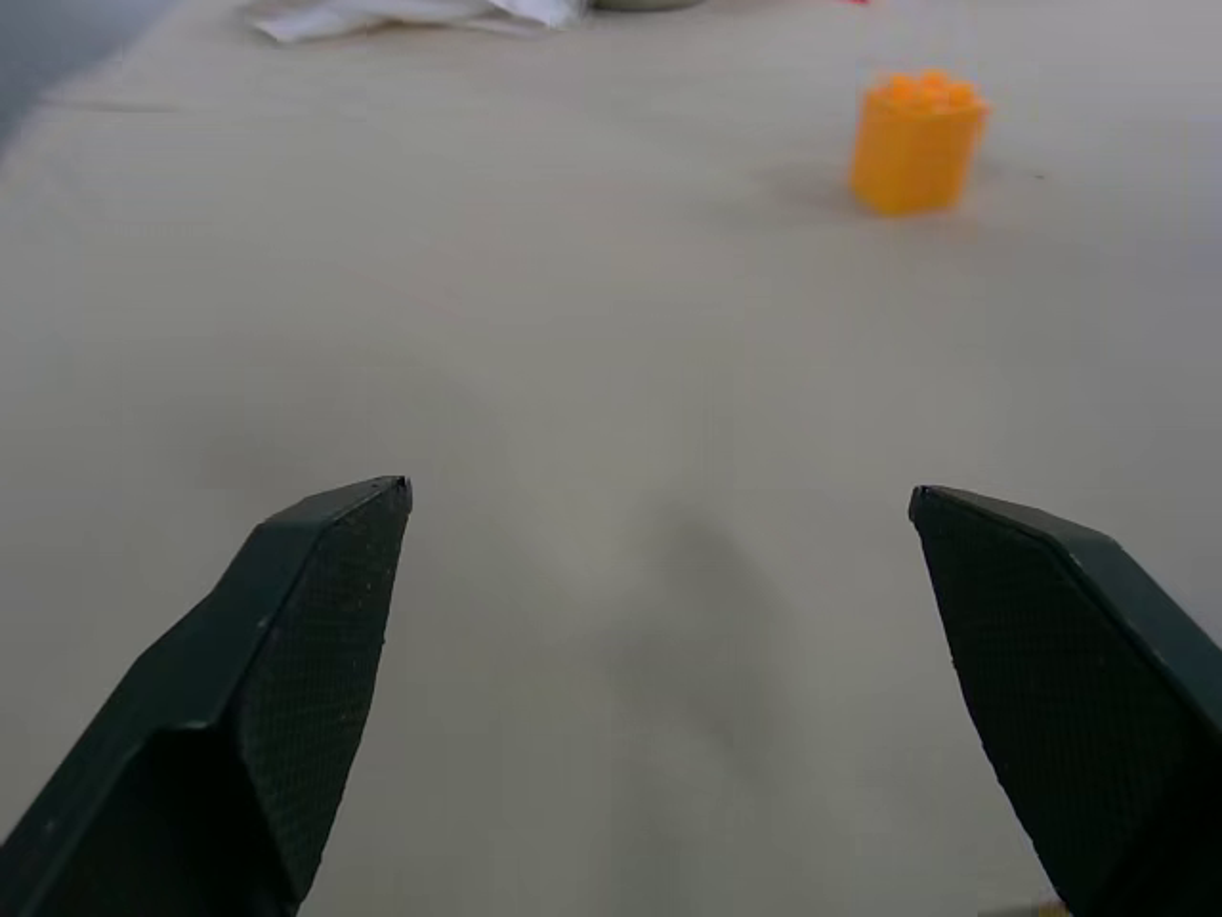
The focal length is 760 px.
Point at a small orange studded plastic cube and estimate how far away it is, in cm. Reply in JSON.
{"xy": [923, 123], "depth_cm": 26.3}
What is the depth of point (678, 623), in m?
0.146
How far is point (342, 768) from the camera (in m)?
0.075
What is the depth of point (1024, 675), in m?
0.076
